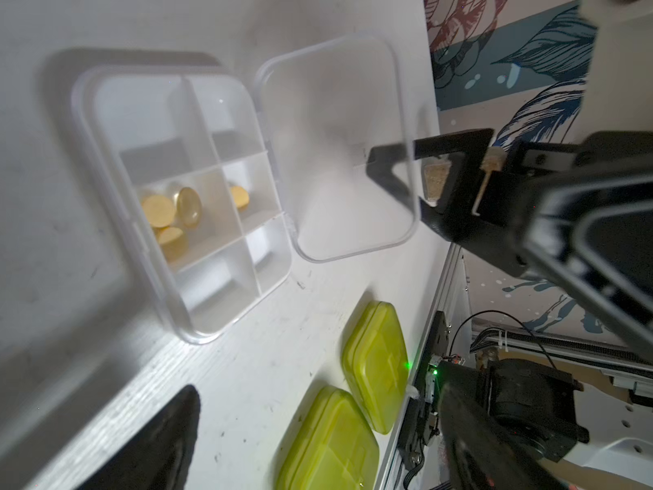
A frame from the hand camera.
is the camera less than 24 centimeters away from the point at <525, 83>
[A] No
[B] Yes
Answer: [A] No
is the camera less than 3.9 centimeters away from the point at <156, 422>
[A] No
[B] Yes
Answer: [A] No
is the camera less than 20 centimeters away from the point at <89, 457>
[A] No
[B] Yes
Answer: [B] Yes
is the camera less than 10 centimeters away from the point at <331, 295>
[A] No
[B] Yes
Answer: [A] No
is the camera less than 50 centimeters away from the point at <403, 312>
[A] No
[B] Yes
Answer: [B] Yes
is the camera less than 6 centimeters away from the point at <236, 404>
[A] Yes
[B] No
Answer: [B] No
